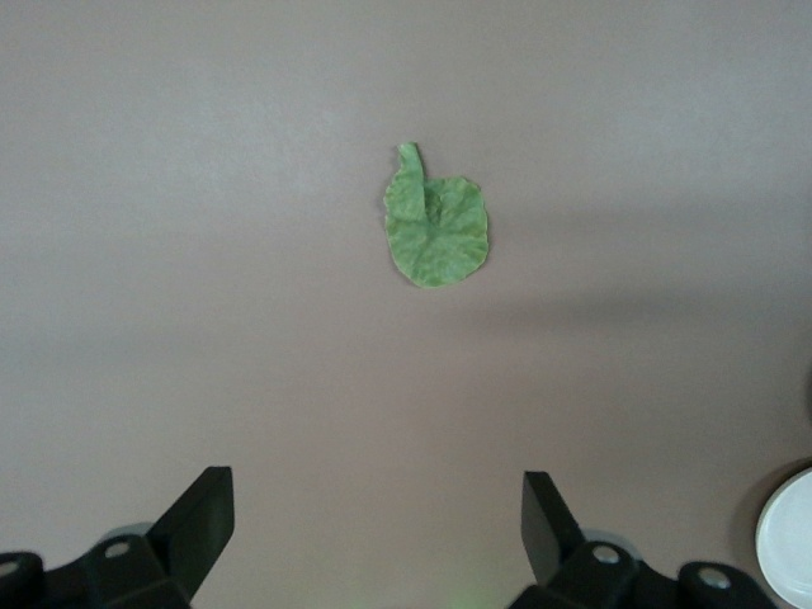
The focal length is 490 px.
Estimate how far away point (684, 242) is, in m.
0.506
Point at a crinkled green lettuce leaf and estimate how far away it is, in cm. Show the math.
Location: (434, 225)
Edge pixels: (385, 217), (485, 211)
Apparent size = sqrt((485 - 385)^2 + (217 - 211)^2) = 100 px
Physical size: about 10.2 cm
Distance from the camera = focal length * physical size / apparent size = 490 * 10.2 / 100 = 50.0 cm
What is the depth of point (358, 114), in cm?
48.5
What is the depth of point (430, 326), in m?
0.538
